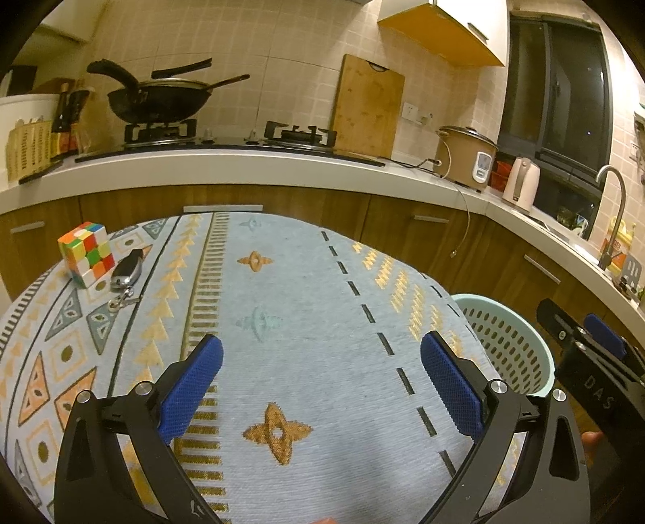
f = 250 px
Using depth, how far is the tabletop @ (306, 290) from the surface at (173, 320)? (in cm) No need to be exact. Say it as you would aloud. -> Fourteen centimetres.
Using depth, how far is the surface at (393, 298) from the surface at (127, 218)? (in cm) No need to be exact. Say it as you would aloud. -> Forty-five centimetres.
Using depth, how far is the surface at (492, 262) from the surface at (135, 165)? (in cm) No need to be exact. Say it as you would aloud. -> Ninety-four centimetres.
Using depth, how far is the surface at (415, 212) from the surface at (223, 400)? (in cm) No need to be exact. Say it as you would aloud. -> Fifty-seven centimetres.
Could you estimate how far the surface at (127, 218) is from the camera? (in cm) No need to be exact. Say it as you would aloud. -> Thirty-four centimetres.
